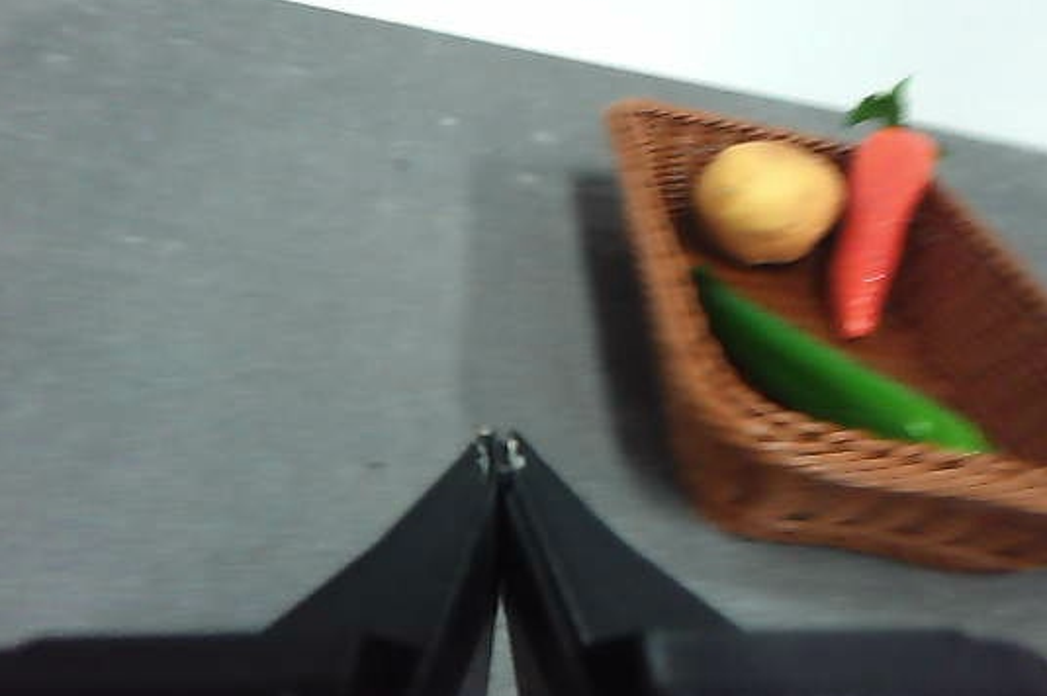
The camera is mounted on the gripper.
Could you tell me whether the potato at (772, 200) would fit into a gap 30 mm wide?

nope

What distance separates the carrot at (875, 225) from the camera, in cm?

It's roughly 45.3 cm from the lens.

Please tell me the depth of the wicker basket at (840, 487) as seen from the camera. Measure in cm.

The depth is 27.5 cm.

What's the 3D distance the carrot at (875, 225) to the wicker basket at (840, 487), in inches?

8.6 in

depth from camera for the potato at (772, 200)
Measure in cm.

It's 43.6 cm away.

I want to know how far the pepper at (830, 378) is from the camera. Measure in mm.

Roughly 348 mm from the viewpoint.

